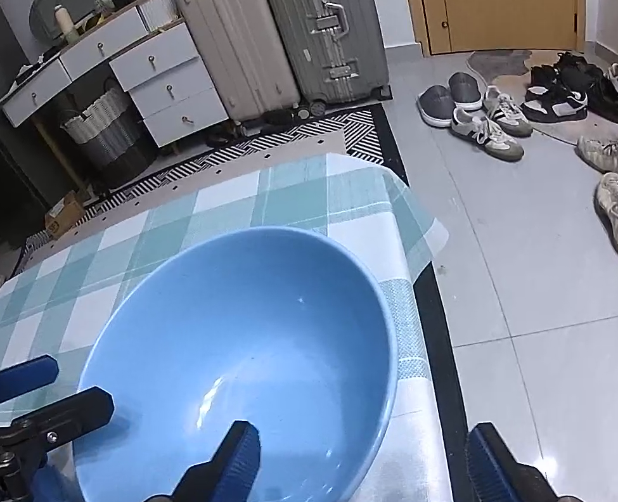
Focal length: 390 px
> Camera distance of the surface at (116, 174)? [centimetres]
About 189.3 centimetres.
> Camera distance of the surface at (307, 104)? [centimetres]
About 170.9 centimetres.
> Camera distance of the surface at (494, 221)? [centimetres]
About 98.3 centimetres.
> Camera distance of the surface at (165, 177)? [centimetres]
About 174.4 centimetres.
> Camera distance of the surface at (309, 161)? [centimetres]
About 45.8 centimetres.
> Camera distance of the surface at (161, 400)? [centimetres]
About 21.9 centimetres.
